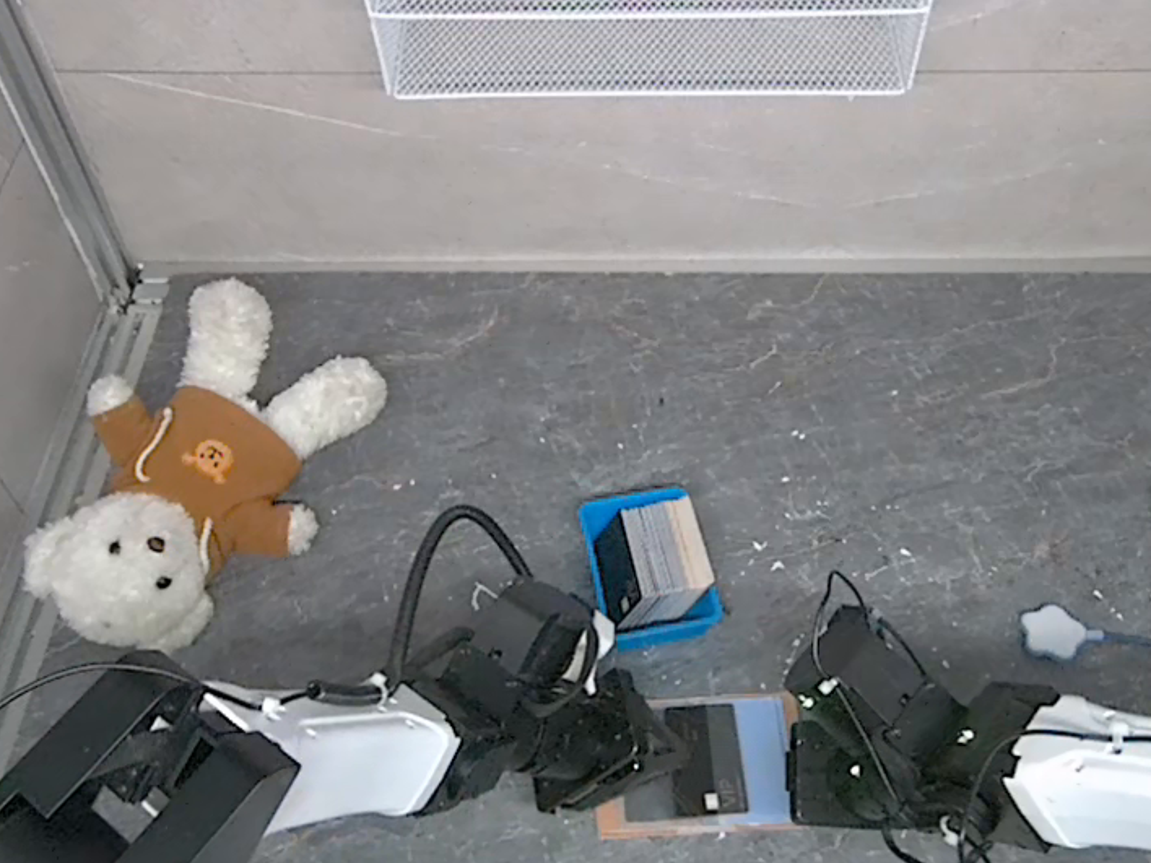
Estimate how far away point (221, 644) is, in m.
0.97
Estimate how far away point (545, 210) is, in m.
1.21
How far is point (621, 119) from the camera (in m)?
1.13
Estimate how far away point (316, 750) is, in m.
0.54
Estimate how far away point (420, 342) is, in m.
1.18
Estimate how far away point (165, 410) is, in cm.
99.4
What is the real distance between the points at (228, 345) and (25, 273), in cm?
23.0
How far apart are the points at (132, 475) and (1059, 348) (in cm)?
86.1
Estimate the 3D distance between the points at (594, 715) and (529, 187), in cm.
56.9
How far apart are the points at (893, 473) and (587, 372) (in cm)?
30.4
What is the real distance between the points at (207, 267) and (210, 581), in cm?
40.7
